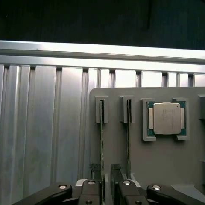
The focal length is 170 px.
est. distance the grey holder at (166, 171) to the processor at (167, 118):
7.7 cm
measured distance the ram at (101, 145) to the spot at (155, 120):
8.1 cm
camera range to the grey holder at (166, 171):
24.2 cm
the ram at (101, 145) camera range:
21.7 cm
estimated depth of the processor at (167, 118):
23.1 cm
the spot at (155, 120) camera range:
23.1 cm
